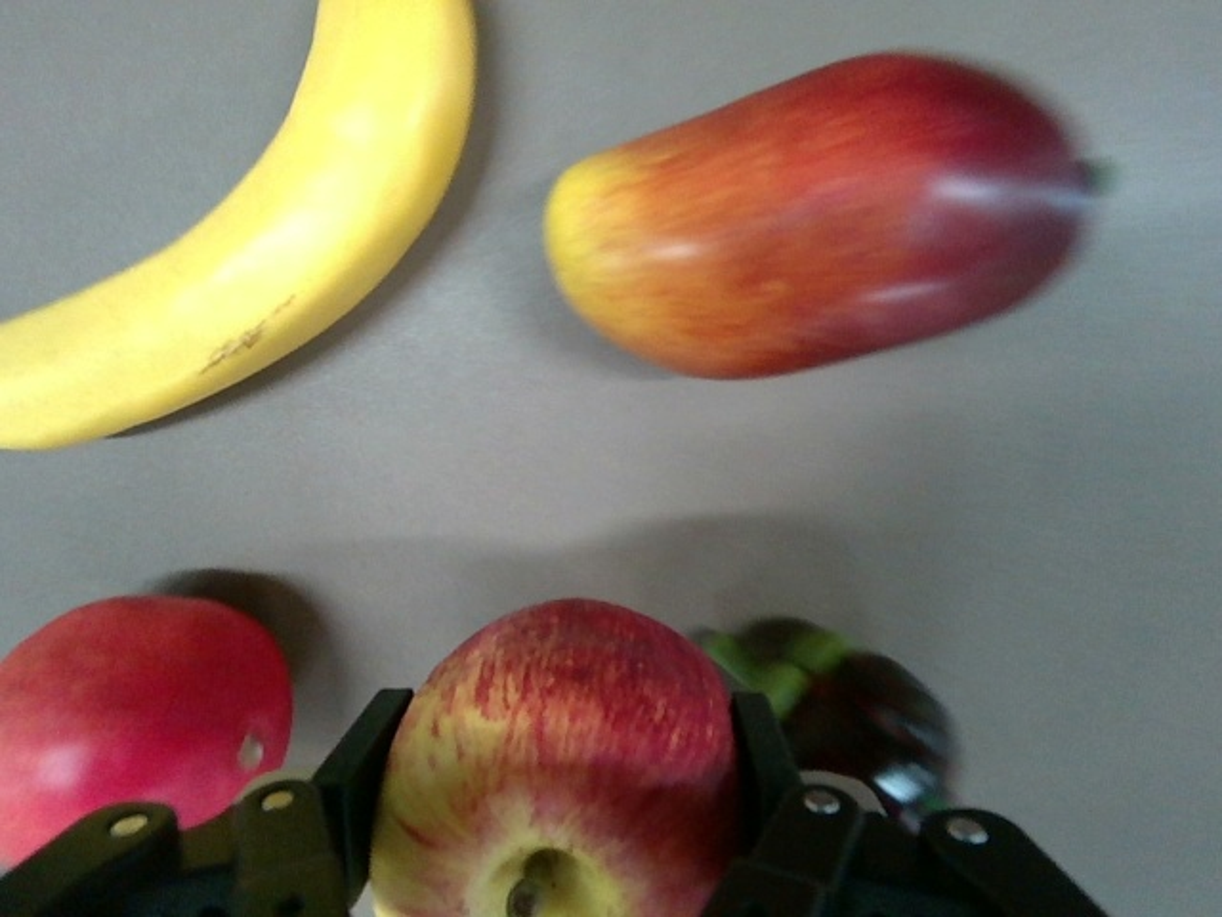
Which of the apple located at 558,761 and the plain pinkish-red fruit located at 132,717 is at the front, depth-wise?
The closer one is the apple.
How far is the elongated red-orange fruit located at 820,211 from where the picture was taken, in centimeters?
About 14.8cm from the camera.
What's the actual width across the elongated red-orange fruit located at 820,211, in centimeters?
It's about 6.0cm across.
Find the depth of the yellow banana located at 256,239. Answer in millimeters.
Approximately 173mm.
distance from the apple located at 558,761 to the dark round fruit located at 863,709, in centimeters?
Best guess: 10.6cm.
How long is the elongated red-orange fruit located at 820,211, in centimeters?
11.3cm.
